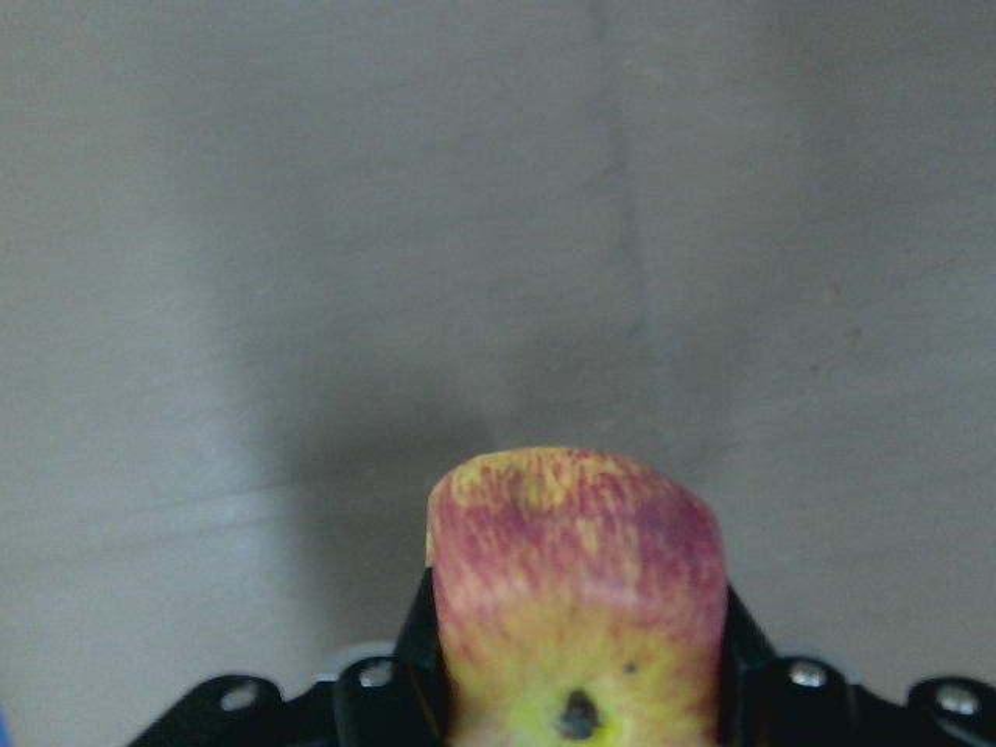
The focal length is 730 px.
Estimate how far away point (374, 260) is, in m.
0.19
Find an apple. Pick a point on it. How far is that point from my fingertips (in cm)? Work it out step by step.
Where the fingertips would meet: at (563, 549), depth ≈ 15.9 cm
Apple: at (579, 575), depth ≈ 11.6 cm
Ahead = object depth - fingertip depth = 11.6 - 15.9 = -4.3 cm
Right of the fingertips ≈ -0.1 cm
Down from the fingertips ≈ -0.6 cm
Distance = √(ahead² + right² + down²) = √((-4.3)² + (-0.1)² + (-0.6)²) = 4.3 cm
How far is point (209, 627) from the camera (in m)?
0.21
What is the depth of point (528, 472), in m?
0.13
